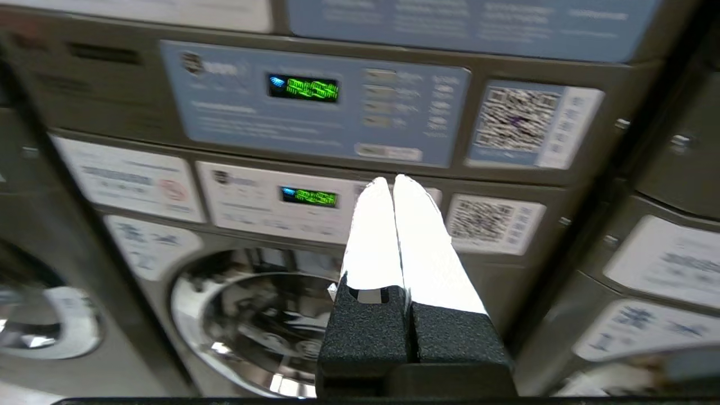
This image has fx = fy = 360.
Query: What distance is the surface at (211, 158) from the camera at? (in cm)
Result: That's 41.8cm.
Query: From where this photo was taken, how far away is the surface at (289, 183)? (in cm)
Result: Roughly 42.4cm from the viewpoint.
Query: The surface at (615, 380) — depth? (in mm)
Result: The depth is 576mm.
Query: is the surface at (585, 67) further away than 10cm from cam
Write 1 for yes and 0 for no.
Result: 1
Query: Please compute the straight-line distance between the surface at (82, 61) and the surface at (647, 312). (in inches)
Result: Roughly 27.9in.
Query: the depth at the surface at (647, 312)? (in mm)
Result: The surface at (647, 312) sits about 464mm away.
